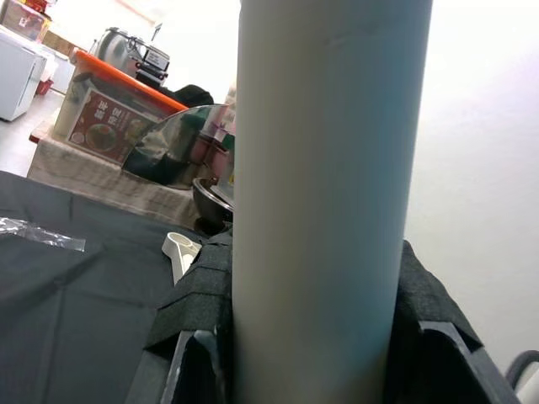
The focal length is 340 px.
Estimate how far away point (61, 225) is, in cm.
57.0
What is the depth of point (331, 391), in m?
0.060
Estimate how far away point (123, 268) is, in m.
0.540
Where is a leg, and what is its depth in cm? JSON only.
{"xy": [325, 194], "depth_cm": 5.8}
